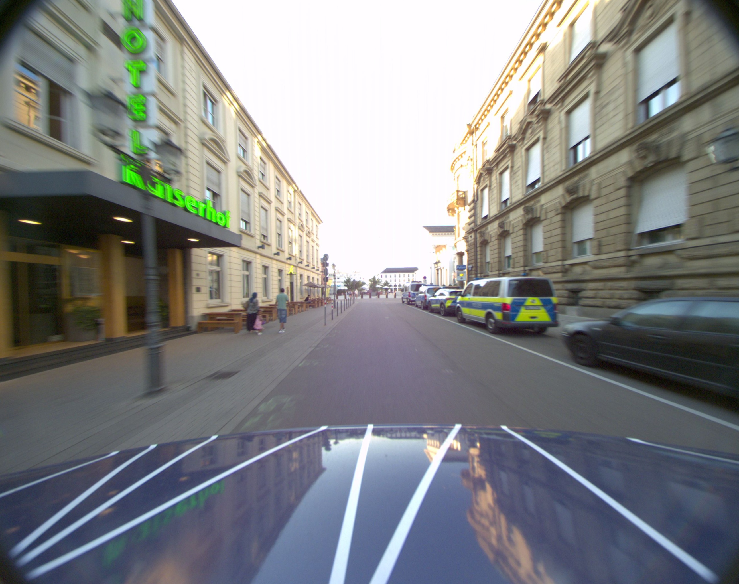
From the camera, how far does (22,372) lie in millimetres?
5234

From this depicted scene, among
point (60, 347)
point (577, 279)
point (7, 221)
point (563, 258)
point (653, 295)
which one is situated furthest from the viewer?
point (563, 258)

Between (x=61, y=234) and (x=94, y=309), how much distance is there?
93.2 inches

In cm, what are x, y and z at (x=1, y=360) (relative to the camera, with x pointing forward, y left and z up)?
(499, 710, -125)

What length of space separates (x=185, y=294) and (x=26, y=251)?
3827 millimetres

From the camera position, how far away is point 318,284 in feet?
97.0

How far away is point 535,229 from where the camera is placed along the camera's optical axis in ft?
56.3

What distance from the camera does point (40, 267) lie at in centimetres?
665

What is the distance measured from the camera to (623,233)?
420 inches

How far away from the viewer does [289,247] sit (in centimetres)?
2245

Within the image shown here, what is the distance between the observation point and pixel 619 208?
10828 mm

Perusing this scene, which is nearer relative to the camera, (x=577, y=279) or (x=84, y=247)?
(x=84, y=247)

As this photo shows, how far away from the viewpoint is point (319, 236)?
3591 cm

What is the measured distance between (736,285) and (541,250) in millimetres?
9603

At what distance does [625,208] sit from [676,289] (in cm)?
378

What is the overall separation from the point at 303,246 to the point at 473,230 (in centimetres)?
1703

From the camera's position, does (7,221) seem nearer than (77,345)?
Yes

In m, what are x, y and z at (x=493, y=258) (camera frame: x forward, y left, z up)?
(21.97, -10.39, 3.04)

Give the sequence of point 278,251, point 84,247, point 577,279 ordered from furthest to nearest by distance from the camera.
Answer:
point 278,251
point 577,279
point 84,247

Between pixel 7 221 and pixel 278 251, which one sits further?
pixel 278 251

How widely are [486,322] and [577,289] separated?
7.32m

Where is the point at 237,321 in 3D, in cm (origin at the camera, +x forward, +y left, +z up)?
(1069, 549, -109)

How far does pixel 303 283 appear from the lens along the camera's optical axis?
2667 centimetres
